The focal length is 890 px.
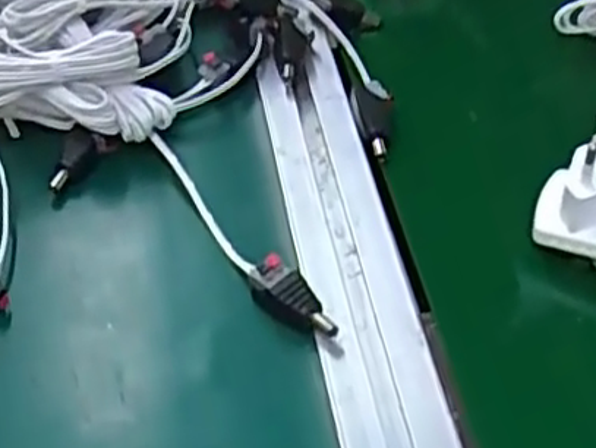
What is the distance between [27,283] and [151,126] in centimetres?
8.9

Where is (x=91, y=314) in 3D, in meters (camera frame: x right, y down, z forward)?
(-0.080, 0.035, 0.339)

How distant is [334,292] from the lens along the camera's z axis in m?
0.350

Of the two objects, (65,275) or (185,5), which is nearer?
(65,275)

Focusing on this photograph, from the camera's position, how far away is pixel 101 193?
387 millimetres

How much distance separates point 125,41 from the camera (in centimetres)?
38.4

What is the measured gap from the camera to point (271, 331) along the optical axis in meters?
0.339

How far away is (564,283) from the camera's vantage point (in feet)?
1.234

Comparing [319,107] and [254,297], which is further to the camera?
[319,107]

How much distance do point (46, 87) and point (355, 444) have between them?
0.200m

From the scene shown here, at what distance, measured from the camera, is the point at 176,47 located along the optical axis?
1.376ft

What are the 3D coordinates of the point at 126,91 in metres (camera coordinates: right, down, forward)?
(-0.078, -0.060, 0.397)

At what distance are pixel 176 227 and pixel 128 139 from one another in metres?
0.051

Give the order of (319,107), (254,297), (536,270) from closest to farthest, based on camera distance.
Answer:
(254,297) → (536,270) → (319,107)

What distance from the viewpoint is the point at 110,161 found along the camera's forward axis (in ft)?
1.307

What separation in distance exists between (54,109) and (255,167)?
97 millimetres

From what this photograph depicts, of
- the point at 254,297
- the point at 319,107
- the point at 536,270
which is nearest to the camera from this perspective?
the point at 254,297

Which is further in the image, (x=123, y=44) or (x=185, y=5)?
(x=185, y=5)

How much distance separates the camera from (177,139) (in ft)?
1.341

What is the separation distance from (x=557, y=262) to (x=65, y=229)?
0.202 m

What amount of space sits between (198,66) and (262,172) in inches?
2.70

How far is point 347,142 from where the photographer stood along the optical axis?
408 mm

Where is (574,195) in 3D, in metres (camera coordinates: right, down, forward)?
(0.102, -0.011, 0.351)
